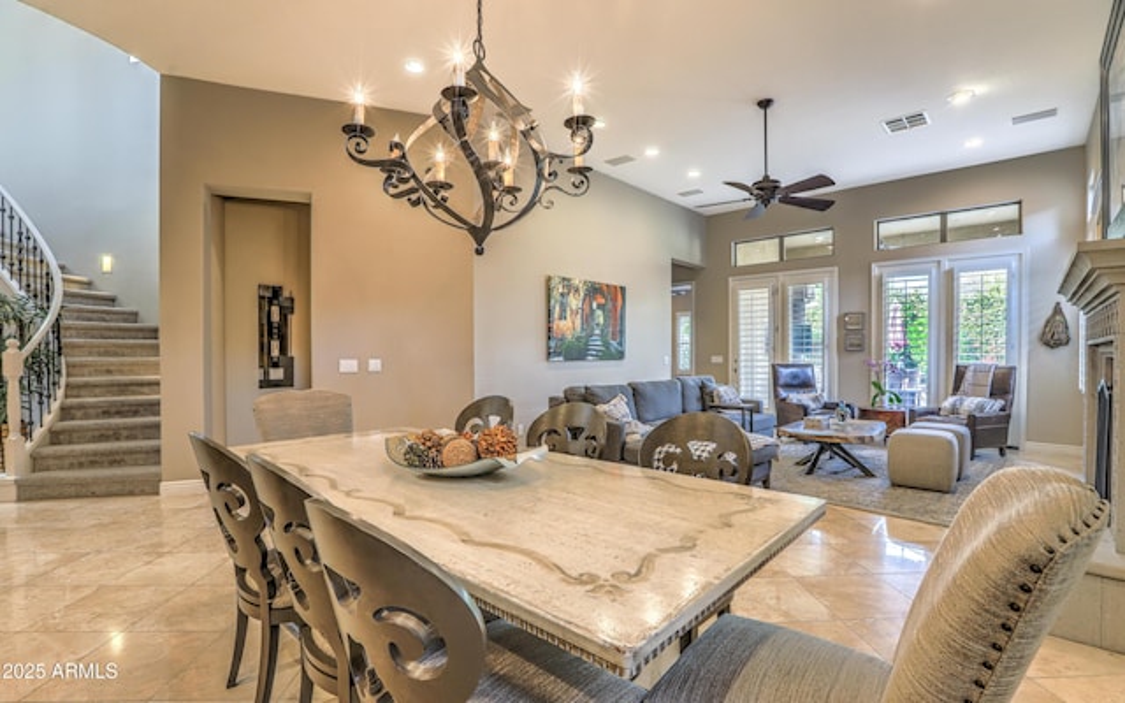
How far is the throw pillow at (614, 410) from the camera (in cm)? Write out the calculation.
Edges: (596, 408), (630, 409)
Physical size ≈ 31.0 cm
Size in pixels = sqrt((630 - 596)^2 + (409 - 408)^2) = 34 px
Focal length ≈ 520 px
Depth = focal length * physical size / size in pixels = 520 * 31.0 / 34 = 474.1 cm
